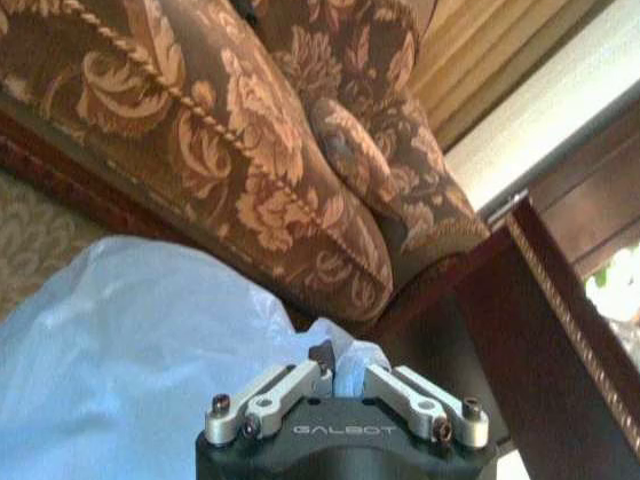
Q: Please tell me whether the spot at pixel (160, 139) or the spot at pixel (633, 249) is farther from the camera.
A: spot at pixel (633, 249)
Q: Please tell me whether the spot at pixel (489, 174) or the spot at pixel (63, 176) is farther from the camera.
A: spot at pixel (489, 174)
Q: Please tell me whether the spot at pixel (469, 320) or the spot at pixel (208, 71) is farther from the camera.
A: spot at pixel (208, 71)
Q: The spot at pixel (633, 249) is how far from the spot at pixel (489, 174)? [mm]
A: 1035
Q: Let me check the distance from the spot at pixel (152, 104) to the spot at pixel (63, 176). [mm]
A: 261
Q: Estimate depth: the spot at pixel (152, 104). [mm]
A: 638
